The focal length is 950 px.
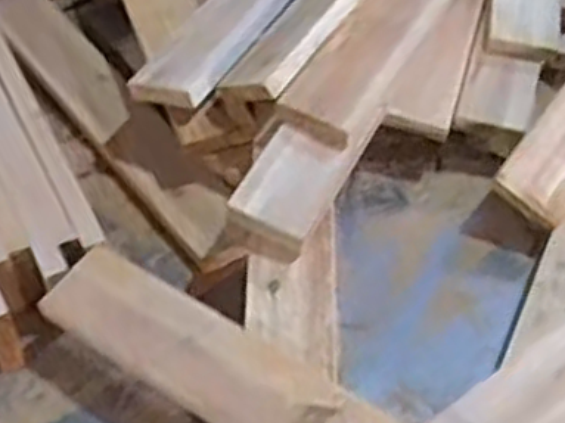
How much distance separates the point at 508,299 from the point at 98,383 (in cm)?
35.9

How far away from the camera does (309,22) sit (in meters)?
0.885

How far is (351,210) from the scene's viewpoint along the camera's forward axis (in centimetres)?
92.4

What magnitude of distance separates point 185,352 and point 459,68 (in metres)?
0.423

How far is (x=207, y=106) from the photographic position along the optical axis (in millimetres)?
889

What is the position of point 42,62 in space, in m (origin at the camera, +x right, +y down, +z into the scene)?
(-0.256, -0.159, 1.031)

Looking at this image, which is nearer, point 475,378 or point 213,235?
point 475,378

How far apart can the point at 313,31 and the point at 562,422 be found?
40.8cm

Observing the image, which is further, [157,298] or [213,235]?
[213,235]

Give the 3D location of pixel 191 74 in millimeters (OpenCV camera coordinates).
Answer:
(-84, -126, 882)

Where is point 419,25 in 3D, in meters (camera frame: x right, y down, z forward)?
(0.132, -0.178, 0.907)

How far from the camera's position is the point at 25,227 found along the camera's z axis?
31.18 inches

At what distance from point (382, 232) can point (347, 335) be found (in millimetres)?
132

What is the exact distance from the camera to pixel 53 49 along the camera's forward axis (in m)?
1.046

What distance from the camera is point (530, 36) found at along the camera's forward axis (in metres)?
0.967

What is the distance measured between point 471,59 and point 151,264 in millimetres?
380

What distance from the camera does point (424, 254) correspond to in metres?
0.888

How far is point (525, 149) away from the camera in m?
0.862

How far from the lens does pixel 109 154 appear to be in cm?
96.1

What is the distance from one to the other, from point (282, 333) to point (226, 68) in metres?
0.276
